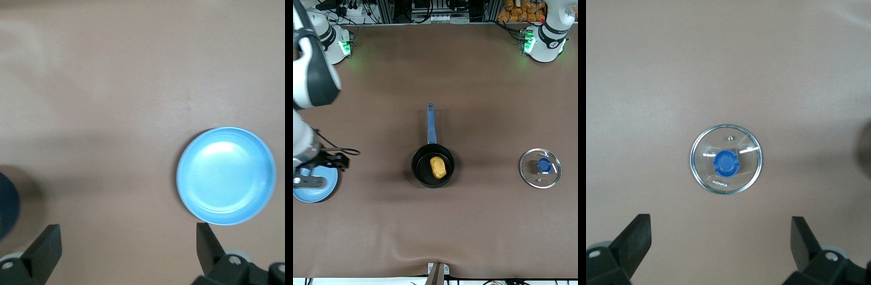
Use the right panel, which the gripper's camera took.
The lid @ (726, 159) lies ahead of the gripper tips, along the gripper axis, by 0.364 m.
